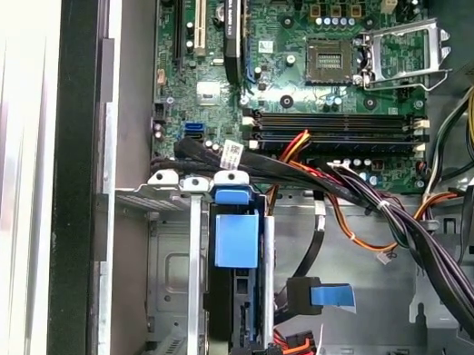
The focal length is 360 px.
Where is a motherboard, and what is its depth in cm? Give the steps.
Location: (252, 73)
Edges: (154, 96), (425, 96)
Apparent span = 425 − 154 = 271 px
True span ≈ 24.2 cm
Depth = focal length × true span / apparent span = 360 × 24.2 / 271 = 32.1 cm
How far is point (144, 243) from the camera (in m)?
0.316
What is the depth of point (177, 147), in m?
0.284
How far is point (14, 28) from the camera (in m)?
0.349
